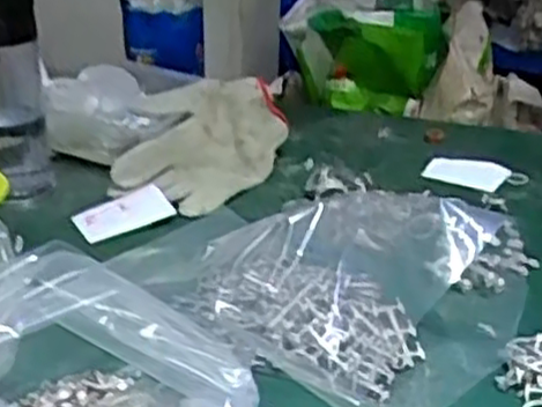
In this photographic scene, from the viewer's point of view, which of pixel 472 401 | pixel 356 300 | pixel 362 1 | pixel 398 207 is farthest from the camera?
pixel 362 1

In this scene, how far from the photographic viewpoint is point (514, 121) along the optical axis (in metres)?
1.794

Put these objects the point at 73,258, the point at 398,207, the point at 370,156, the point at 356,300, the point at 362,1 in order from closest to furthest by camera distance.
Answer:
the point at 73,258 < the point at 356,300 < the point at 398,207 < the point at 370,156 < the point at 362,1

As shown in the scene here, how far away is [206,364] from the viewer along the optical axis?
1.449ft

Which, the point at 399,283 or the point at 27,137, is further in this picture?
the point at 27,137

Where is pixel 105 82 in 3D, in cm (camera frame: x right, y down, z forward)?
(-16.5, -12.0, 86.1)

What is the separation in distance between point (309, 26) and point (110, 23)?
41.40 inches

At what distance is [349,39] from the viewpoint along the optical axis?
5.506 ft

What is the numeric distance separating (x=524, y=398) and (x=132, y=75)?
0.520m

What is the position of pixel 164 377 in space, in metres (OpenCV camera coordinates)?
(-0.055, 0.091, 0.442)

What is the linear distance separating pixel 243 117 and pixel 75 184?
167 millimetres

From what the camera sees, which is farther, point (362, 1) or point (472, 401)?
point (362, 1)

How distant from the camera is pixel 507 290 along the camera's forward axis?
61.3cm

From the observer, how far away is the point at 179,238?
2.216 ft

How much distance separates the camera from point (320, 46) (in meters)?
1.729

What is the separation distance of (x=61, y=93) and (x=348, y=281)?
0.405 metres

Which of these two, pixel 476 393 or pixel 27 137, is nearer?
pixel 476 393

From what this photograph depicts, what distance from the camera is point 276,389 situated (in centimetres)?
49.3

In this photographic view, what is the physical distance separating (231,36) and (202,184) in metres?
0.199

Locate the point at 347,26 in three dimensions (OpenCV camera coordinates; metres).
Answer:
(0.149, -0.345, 1.655)

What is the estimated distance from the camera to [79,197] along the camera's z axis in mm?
774

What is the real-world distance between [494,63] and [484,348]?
1401 millimetres

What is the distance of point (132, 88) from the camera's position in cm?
85.8
